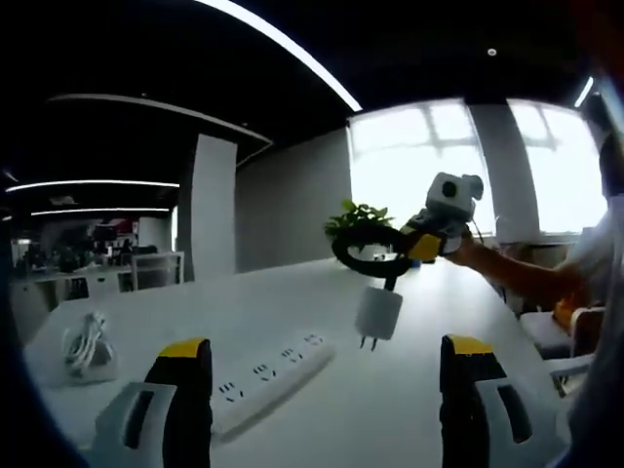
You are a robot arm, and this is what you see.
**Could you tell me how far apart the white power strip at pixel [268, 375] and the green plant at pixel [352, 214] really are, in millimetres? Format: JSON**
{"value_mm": 948}

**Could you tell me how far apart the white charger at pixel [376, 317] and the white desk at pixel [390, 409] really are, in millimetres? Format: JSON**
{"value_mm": 96}

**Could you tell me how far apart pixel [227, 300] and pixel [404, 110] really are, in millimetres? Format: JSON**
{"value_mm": 2822}

